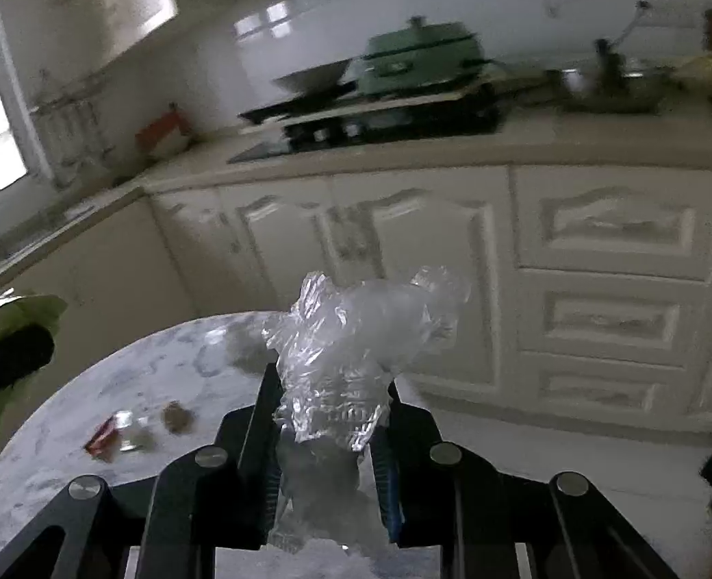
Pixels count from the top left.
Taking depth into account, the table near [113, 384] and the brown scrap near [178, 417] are 170 millimetres apart.
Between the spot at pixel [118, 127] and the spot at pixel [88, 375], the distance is 1622 millimetres.
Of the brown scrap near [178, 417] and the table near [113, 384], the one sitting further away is the table.
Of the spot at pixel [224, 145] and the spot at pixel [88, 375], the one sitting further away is the spot at pixel [224, 145].
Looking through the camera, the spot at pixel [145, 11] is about 1196 millimetres away.
